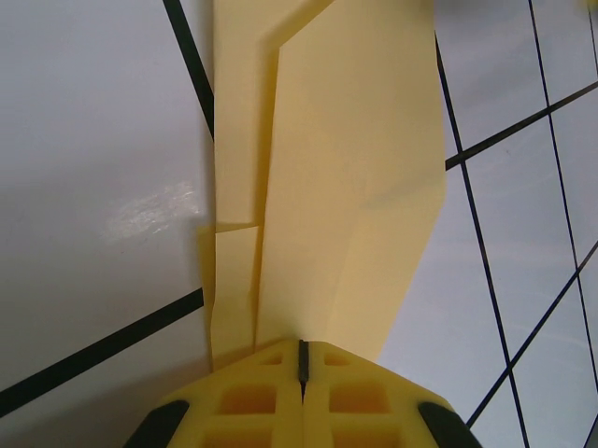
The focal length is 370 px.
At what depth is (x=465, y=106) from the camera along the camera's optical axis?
152mm

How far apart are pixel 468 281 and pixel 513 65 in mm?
111

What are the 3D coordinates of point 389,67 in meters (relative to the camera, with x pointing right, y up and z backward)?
(0.030, 0.052, -0.119)

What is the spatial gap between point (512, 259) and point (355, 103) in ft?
0.39

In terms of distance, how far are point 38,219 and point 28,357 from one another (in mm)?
24

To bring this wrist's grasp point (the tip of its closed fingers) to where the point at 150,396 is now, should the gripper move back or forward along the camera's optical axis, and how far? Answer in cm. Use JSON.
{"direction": "back", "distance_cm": 1.8}

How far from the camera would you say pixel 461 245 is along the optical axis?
14.7 centimetres

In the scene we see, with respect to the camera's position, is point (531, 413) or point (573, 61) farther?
point (573, 61)

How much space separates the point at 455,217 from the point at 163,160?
11.3 centimetres

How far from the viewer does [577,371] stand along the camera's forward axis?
0.22 m

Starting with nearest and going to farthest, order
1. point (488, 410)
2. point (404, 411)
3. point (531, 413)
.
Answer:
point (404, 411)
point (488, 410)
point (531, 413)

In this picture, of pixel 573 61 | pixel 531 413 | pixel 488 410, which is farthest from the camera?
pixel 573 61

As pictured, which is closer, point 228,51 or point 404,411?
point 404,411

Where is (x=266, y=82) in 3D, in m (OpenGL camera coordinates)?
(-0.007, 0.035, -0.090)

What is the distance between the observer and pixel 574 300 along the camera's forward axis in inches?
8.69

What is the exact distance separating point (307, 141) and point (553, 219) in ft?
0.58

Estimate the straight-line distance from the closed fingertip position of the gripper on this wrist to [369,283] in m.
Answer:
0.03

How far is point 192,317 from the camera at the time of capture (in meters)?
0.08

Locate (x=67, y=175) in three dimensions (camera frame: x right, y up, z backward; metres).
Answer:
(-0.043, 0.010, -0.068)

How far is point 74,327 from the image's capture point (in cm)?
6.8

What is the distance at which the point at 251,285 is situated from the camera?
8.9 centimetres

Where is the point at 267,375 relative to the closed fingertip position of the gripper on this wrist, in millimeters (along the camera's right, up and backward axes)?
(-7, 4, 20)

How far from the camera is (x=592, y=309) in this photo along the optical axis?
0.788 feet

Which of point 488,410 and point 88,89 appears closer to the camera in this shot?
point 88,89

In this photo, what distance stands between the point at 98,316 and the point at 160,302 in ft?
0.04

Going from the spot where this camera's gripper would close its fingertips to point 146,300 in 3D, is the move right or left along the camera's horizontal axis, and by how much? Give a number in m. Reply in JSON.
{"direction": "left", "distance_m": 0.033}

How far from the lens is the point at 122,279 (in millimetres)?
73
